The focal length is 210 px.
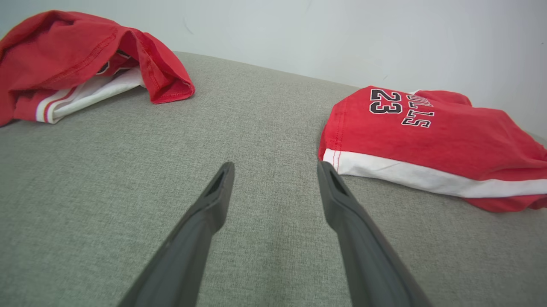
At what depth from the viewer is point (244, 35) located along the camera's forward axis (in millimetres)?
552

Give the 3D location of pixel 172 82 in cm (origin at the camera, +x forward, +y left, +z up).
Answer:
(25.8, 12.6, 10.3)

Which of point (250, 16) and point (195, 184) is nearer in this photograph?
point (195, 184)

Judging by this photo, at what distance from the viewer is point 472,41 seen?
20.20 inches

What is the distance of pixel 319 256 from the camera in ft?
0.502

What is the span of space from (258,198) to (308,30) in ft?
1.761

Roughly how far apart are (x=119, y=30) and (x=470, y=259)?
1.256ft

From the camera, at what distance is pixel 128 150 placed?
0.185 m

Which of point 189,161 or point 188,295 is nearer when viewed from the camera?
point 188,295

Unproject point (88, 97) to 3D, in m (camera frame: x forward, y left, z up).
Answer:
(0.210, 0.194, 0.069)

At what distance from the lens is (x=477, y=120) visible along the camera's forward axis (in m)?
0.194

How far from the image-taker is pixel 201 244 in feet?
0.236

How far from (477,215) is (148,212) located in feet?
0.993

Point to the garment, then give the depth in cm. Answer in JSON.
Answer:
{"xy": [431, 137], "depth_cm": 19.4}

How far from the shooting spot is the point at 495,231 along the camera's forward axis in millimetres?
188

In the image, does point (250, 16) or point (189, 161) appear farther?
point (250, 16)

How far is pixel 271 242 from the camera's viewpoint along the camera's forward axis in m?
0.154

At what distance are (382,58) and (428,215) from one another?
0.530 meters
